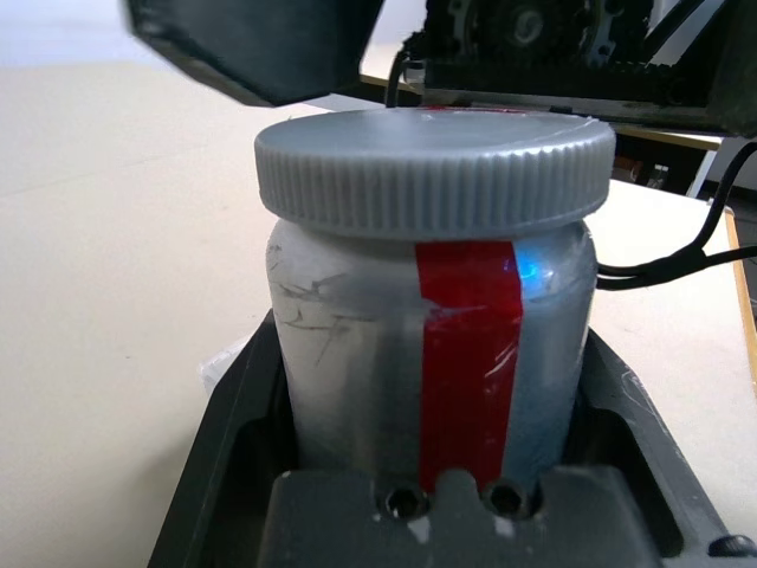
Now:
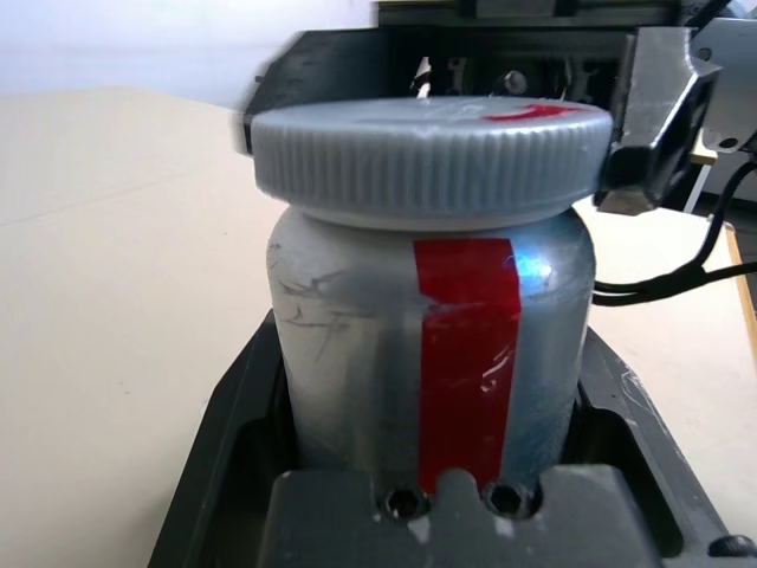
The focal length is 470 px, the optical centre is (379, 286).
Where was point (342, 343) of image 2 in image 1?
moved
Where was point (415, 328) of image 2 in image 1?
moved
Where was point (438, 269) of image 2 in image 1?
moved
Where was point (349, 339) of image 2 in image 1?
moved
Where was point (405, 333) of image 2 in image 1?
moved
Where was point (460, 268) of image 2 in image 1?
moved
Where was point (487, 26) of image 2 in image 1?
out of view
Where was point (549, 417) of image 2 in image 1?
on the gripper
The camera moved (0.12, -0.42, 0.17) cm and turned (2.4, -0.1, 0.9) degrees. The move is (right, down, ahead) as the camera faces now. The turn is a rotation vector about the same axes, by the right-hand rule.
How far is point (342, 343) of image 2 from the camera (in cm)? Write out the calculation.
Same point in image 1: it moved, so can't triangulate
Estimated depth: about 6.9 cm
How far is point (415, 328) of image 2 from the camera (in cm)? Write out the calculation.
Same point in image 1: it moved, so can't triangulate
Estimated depth: about 6.5 cm
